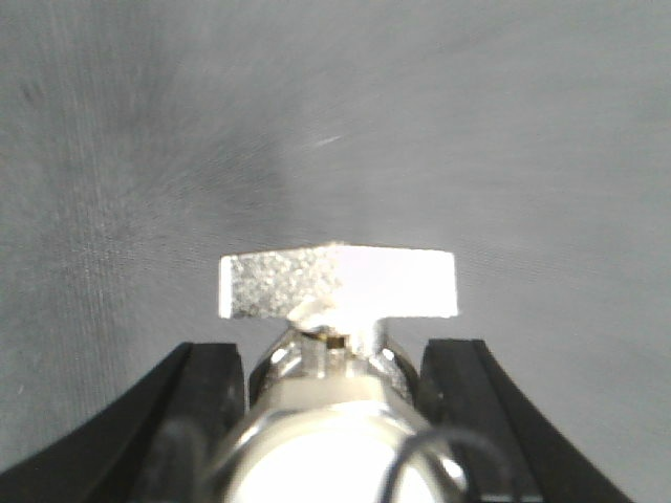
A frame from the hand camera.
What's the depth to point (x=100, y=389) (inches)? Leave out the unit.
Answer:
9.6
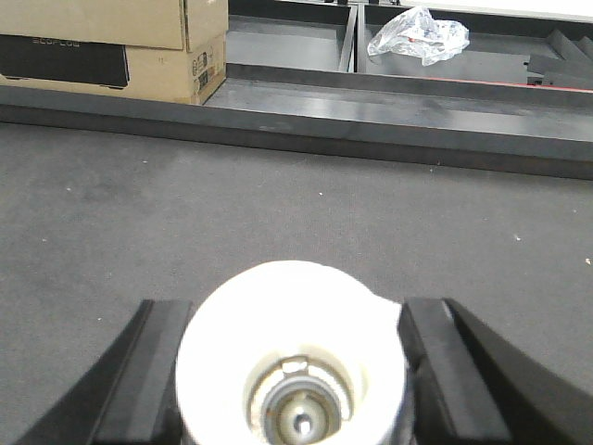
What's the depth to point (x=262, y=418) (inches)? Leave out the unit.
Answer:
3.9
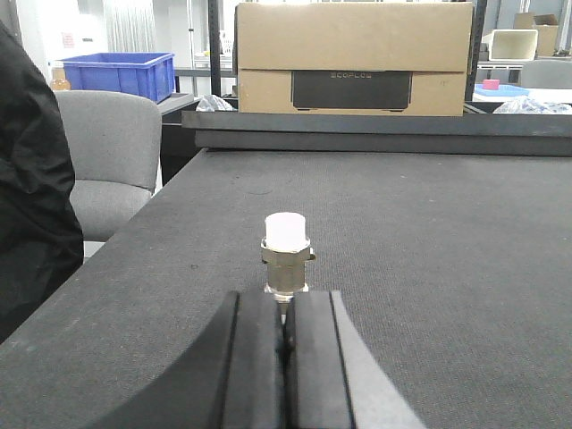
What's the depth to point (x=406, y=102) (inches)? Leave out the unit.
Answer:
35.2
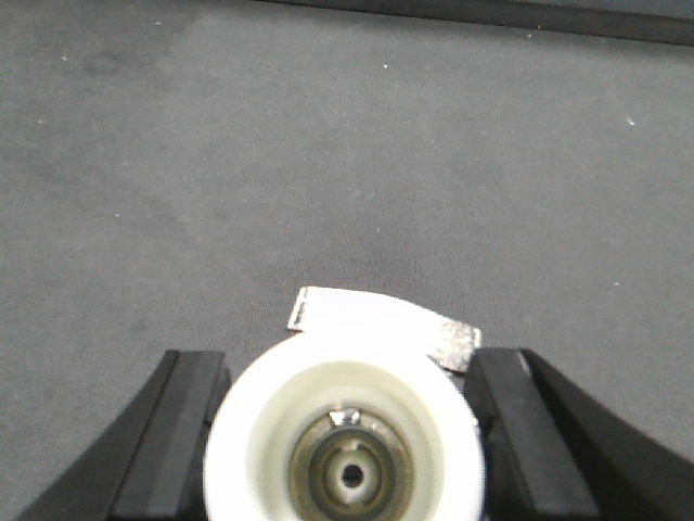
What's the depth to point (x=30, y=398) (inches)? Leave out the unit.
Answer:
17.2
